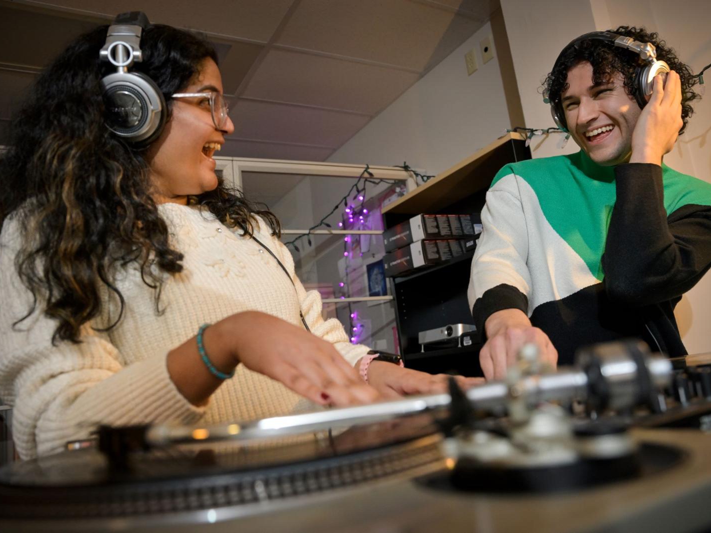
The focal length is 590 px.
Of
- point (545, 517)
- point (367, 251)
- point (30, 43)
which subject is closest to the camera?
point (545, 517)

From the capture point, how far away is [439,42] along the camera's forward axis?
9.94ft

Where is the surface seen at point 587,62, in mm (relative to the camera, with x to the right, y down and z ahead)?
(504, -444, 1269)

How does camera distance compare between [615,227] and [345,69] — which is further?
[345,69]

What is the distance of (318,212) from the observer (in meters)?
4.33

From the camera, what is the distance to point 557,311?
1.20 metres

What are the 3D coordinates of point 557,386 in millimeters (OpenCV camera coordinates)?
(108, 64, 313)

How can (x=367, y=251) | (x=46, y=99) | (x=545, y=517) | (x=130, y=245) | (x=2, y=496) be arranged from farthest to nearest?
1. (x=367, y=251)
2. (x=46, y=99)
3. (x=130, y=245)
4. (x=2, y=496)
5. (x=545, y=517)

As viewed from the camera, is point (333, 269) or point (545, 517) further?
point (333, 269)

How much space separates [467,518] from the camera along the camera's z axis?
0.78 ft

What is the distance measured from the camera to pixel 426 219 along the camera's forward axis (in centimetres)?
251

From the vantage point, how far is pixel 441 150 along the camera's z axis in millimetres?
3260

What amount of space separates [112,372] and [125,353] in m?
0.10

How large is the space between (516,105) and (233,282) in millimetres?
2174

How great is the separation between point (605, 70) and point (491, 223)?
401 millimetres

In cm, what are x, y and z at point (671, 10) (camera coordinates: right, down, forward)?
(103, -83, 189)

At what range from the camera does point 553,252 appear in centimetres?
124

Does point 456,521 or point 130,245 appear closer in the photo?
point 456,521

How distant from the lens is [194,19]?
8.67 ft

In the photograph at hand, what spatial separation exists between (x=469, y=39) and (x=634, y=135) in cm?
207

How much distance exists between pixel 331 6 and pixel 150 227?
209cm

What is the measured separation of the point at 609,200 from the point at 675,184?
131mm

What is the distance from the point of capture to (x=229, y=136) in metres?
3.83
